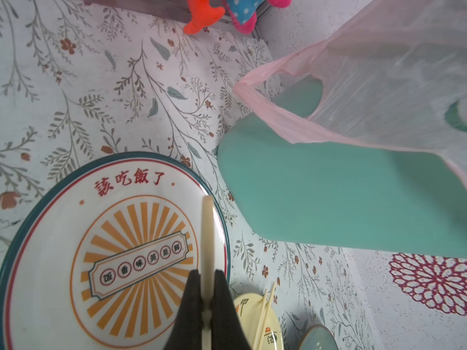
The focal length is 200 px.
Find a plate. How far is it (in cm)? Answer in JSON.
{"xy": [102, 254], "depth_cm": 17.0}
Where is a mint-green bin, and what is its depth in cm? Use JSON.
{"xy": [328, 193], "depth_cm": 19.3}
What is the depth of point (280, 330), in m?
0.279
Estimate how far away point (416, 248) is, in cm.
17.2
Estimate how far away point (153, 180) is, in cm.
20.9
